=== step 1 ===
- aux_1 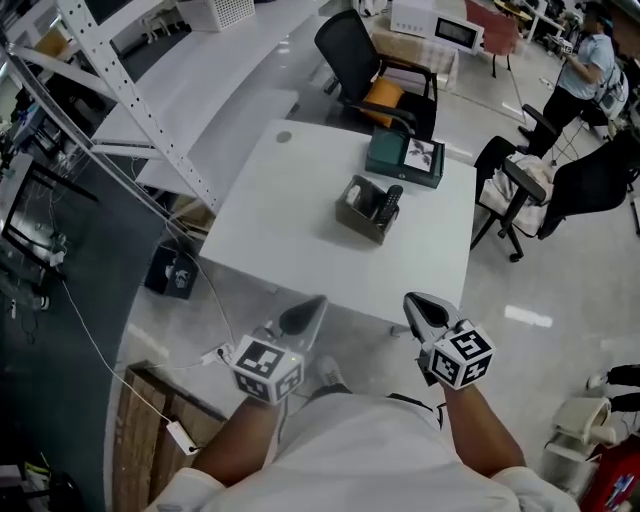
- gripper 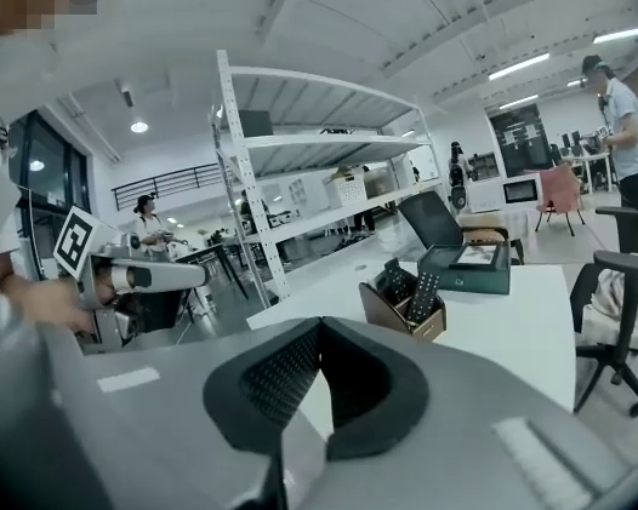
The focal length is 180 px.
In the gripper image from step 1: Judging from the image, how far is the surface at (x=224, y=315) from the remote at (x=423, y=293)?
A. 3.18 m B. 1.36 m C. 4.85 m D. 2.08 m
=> D. 2.08 m
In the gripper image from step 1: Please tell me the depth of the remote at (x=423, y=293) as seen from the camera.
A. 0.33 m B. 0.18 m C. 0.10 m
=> A. 0.33 m
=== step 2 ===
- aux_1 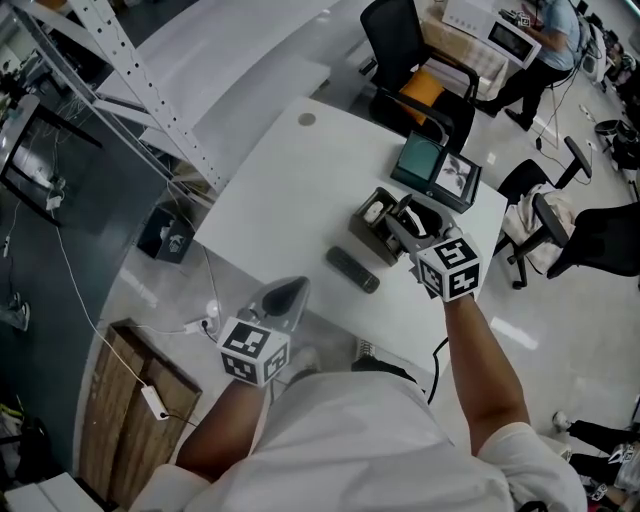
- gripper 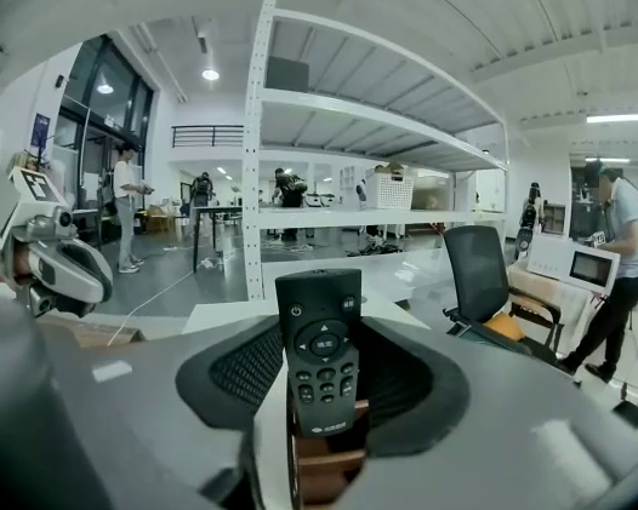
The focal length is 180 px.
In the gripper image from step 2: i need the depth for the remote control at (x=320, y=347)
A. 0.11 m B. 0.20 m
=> A. 0.11 m
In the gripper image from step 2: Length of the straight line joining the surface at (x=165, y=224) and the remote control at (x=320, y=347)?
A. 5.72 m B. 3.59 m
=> A. 5.72 m
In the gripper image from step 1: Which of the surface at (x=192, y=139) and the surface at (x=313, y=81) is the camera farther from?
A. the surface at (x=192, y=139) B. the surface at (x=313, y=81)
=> A. the surface at (x=192, y=139)
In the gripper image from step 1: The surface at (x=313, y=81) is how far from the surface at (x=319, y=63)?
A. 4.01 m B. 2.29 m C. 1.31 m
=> C. 1.31 m
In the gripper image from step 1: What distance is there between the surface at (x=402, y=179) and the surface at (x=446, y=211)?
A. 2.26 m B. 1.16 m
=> B. 1.16 m
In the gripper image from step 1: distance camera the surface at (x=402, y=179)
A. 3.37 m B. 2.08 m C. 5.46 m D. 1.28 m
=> B. 2.08 m
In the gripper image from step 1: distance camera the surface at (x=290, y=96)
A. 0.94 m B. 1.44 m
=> A. 0.94 m
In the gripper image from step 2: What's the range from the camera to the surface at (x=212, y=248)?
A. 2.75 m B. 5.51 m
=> A. 2.75 m
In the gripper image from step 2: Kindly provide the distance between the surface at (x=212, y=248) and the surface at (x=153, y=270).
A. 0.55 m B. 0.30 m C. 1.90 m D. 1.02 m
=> D. 1.02 m
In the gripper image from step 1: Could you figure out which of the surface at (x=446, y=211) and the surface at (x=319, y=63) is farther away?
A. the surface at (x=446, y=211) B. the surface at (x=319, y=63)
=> B. the surface at (x=319, y=63)
